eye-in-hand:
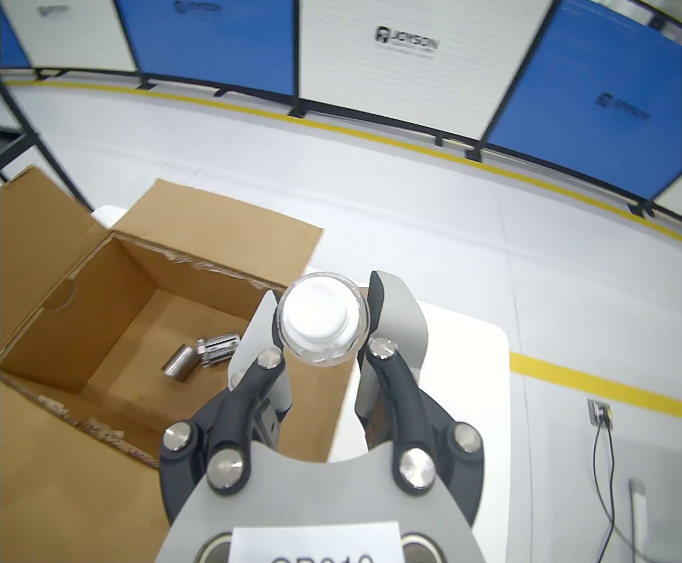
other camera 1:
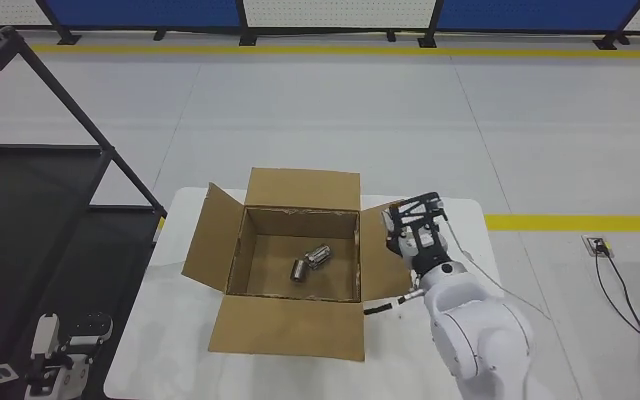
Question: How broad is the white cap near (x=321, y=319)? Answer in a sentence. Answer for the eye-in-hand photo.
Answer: It's about 3.1 centimetres across.

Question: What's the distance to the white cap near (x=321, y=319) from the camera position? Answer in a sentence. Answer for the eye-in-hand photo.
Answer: That's 10.2 centimetres.

